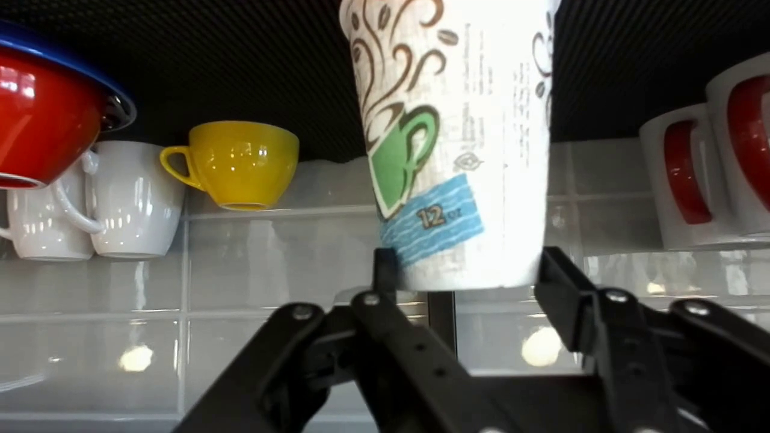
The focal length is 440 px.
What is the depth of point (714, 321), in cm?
11.0
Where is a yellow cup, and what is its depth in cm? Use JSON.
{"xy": [246, 162], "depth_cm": 35.7}
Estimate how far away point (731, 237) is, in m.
0.323
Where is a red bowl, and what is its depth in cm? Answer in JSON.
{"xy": [41, 113], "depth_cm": 22.5}
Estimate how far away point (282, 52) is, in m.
0.246
